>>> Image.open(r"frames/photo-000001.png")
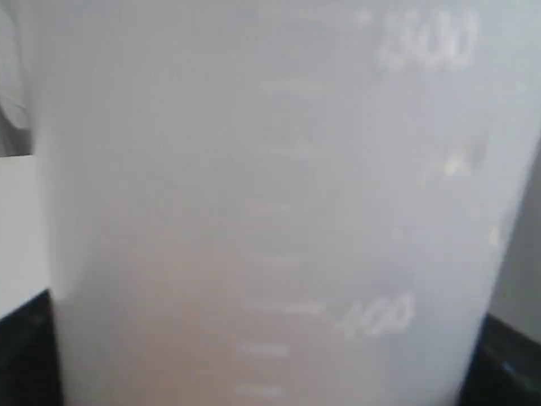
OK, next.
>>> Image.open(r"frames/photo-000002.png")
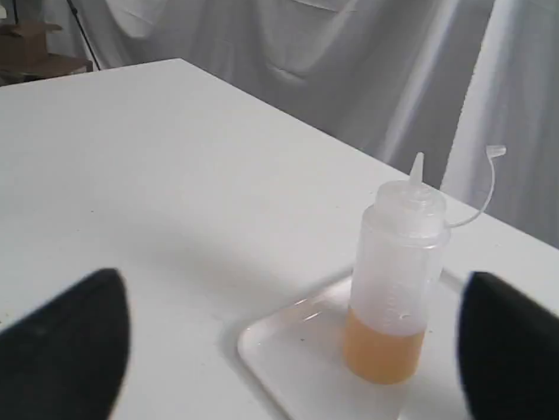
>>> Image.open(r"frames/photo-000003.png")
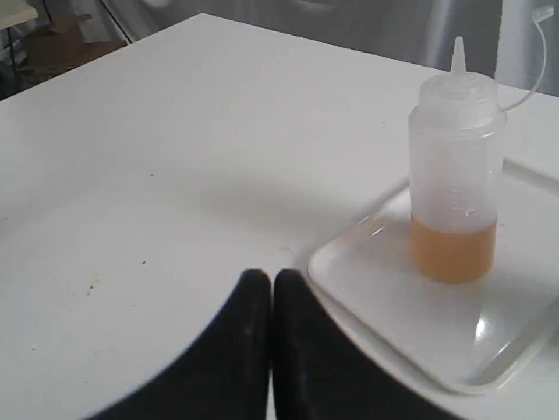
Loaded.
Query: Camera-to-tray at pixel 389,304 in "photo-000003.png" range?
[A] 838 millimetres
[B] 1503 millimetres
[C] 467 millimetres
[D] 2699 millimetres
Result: [C]
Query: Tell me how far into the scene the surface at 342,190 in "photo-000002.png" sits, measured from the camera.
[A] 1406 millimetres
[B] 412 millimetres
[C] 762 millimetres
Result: [C]
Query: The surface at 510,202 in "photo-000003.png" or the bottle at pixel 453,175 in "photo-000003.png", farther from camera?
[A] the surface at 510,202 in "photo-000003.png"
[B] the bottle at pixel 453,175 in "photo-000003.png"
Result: [A]
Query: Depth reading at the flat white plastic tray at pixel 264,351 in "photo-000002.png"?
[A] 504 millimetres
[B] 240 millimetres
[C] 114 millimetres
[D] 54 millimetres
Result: [A]
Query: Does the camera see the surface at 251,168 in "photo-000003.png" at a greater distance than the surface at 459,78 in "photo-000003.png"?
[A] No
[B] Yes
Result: [B]
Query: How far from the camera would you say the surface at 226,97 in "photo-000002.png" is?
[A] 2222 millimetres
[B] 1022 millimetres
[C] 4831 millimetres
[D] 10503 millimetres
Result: [B]
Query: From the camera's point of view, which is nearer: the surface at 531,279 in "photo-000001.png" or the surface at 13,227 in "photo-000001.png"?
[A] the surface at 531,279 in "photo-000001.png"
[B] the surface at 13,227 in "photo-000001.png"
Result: [B]
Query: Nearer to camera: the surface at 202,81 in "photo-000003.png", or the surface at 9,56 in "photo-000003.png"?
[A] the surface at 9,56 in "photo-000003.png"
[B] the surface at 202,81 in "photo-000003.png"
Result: [B]
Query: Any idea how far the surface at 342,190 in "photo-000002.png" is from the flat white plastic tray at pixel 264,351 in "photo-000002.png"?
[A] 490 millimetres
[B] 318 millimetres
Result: [B]
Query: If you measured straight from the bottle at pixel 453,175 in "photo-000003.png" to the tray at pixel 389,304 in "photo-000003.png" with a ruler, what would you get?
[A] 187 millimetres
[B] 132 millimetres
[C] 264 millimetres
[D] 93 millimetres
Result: [B]
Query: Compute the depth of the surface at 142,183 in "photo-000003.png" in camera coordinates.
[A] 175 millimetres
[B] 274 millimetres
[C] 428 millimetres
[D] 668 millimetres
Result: [D]
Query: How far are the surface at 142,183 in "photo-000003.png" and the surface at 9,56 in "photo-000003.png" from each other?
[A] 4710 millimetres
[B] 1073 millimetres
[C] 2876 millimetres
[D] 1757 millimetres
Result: [C]
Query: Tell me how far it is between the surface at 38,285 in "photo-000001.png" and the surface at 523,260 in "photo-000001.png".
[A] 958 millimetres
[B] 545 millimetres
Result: [A]
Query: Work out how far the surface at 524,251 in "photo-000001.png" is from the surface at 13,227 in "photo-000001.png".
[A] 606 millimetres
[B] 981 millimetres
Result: [B]
